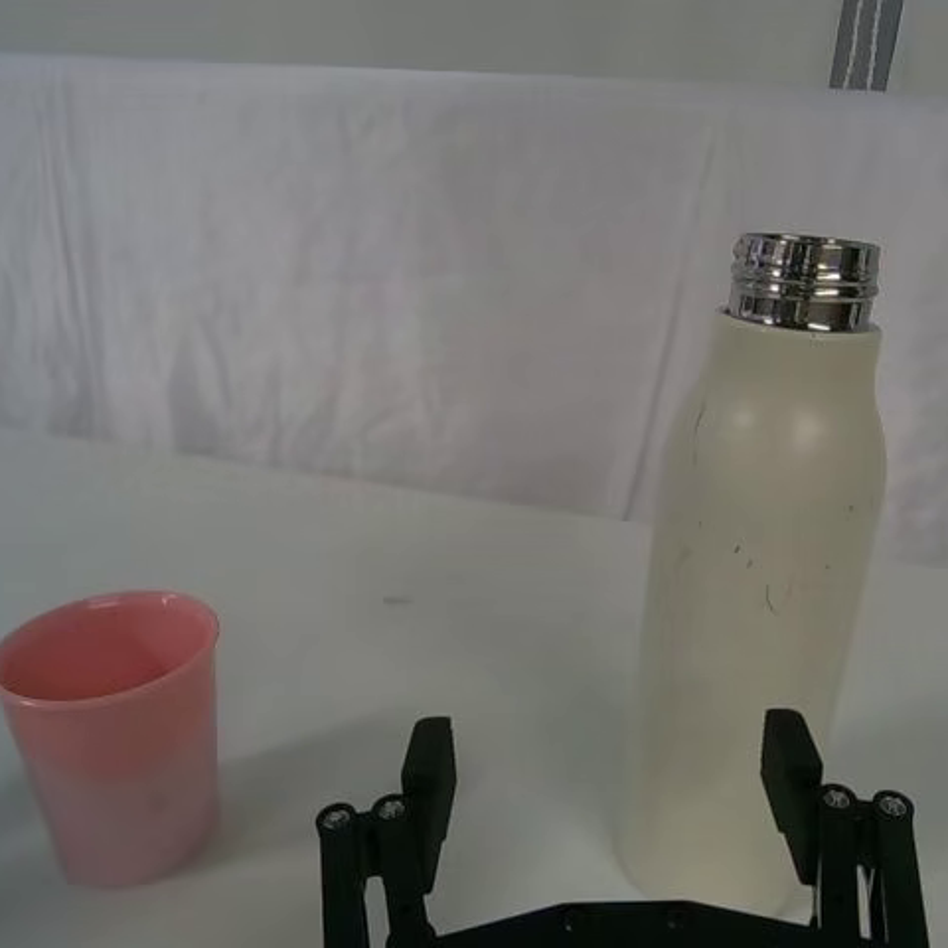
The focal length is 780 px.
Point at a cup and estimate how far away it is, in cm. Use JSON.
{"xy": [91, 715], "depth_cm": 23.2}
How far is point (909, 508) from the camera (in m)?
0.602
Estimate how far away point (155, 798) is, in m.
0.257
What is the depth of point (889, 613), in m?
0.482
